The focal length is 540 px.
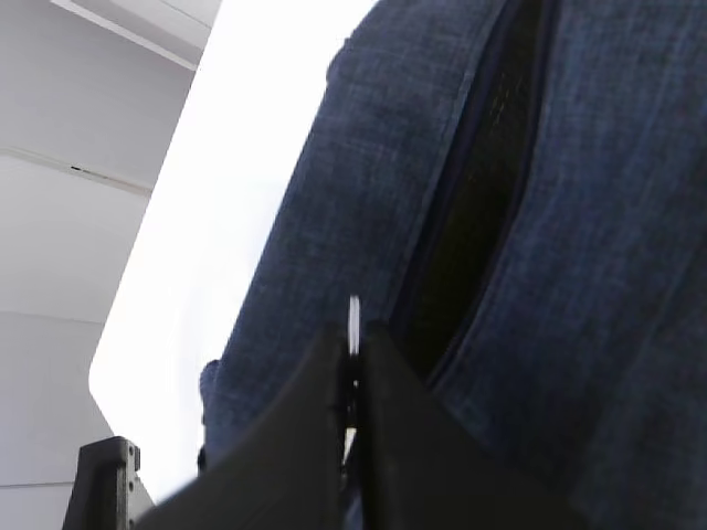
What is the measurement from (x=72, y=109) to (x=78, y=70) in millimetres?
105

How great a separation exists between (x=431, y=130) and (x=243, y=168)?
47.5cm

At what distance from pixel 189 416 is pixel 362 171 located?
48.1 centimetres

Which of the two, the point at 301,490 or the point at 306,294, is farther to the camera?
the point at 306,294

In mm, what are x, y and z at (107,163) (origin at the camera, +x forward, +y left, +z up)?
(1325, 603, 196)

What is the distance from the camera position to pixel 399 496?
0.201 feet

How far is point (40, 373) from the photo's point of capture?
130.9 cm

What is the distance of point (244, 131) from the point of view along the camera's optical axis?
0.642m

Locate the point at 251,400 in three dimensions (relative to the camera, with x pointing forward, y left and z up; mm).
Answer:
(188, 36, -54)

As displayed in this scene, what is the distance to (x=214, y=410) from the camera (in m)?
0.192

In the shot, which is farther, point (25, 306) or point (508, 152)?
point (25, 306)

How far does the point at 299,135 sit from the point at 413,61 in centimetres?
38.5

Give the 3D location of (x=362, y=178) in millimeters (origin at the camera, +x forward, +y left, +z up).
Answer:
(187, -2, 23)

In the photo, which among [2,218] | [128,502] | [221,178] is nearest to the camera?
[128,502]

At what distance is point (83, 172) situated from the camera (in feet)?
4.207

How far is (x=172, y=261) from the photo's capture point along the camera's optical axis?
0.704 metres

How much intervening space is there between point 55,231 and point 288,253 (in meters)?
1.333

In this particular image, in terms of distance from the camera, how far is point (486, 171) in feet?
0.564

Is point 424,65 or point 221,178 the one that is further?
point 221,178

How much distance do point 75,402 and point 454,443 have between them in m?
1.456

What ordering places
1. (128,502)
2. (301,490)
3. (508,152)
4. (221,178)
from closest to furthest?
(301,490)
(508,152)
(128,502)
(221,178)

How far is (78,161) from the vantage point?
1278 millimetres

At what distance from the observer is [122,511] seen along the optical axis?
244mm
